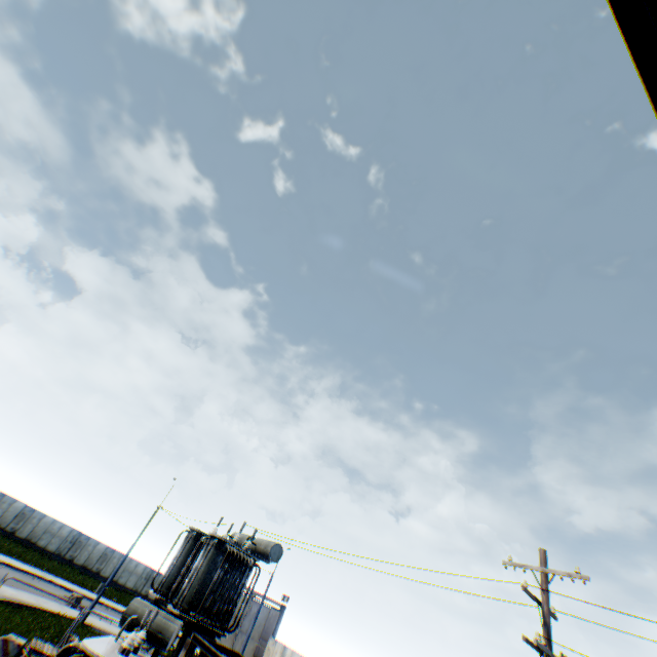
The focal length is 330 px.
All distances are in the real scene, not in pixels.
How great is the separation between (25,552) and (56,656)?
3730 cm

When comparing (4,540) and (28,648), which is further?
(4,540)

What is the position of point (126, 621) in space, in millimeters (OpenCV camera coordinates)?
(-6083, 8838, 9906)

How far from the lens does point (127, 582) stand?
43.4 metres

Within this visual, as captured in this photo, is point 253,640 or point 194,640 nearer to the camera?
point 194,640

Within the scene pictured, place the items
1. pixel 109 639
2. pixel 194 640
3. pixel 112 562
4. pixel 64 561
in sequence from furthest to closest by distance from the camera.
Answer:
1. pixel 112 562
2. pixel 64 561
3. pixel 194 640
4. pixel 109 639

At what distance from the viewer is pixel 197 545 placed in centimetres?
1438

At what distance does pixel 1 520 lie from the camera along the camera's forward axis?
37.6 meters

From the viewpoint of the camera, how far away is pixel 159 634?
33.7 ft

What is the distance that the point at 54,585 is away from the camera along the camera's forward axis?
95.9ft

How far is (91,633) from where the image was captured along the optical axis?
20.6 m

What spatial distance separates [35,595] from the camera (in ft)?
74.9

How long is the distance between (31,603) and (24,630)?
733 centimetres

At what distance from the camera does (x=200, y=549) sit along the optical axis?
51.1ft

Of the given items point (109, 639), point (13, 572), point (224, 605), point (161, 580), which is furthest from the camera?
point (13, 572)

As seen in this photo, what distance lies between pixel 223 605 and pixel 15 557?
105 ft

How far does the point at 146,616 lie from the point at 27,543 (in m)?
45.1

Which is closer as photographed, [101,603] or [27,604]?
[27,604]

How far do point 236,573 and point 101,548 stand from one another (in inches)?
1646

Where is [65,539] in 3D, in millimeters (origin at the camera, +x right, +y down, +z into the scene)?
(-32589, 26109, 40656)

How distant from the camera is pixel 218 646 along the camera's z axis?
12.2 meters

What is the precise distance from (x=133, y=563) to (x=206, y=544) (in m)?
42.6

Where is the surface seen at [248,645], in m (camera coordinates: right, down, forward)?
(-7.95, 31.63, 32.81)
